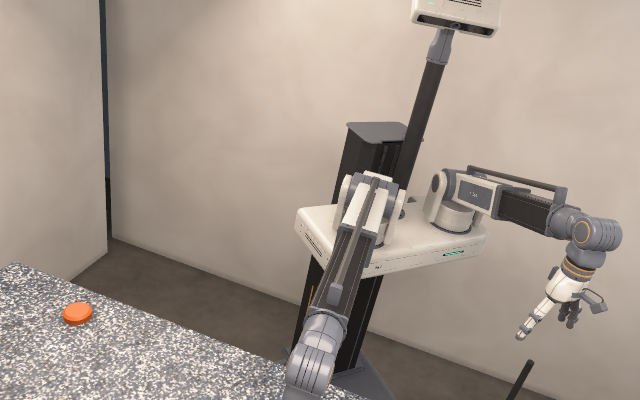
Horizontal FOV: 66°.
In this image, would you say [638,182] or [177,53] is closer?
[638,182]

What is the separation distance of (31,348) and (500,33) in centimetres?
181.9

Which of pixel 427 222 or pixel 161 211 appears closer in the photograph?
pixel 427 222

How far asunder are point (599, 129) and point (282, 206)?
1.432m

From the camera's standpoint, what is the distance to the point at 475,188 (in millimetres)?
1351

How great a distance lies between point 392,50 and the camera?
2.001m

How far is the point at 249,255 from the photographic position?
2689mm

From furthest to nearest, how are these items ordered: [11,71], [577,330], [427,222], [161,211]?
1. [161,211]
2. [577,330]
3. [11,71]
4. [427,222]

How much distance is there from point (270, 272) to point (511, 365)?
52.43 inches

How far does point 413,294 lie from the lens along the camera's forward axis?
247.6 cm

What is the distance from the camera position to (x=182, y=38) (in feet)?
7.406

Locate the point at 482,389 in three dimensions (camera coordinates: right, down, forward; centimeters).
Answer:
(81.2, 94.7, 245.4)

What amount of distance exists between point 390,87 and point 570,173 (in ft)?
2.665

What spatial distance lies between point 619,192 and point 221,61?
1781 mm

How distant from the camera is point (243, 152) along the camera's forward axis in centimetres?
242.0

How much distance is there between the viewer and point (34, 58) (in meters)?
1.923

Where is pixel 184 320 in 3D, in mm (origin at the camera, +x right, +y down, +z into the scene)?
(-685, 609, 2484)

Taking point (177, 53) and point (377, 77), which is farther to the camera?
point (177, 53)

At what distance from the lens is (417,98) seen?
54.53 inches

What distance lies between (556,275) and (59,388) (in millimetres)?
1095

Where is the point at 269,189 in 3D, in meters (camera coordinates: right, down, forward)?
(-0.254, -0.053, 2.466)

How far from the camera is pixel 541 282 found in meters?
2.239

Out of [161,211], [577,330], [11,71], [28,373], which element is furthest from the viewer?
[161,211]
